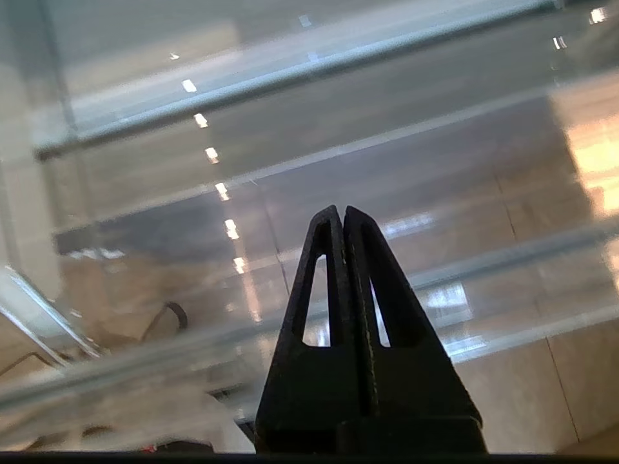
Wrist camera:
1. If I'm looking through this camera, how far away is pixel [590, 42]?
321mm
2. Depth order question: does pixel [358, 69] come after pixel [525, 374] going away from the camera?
no
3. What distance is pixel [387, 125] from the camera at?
327mm
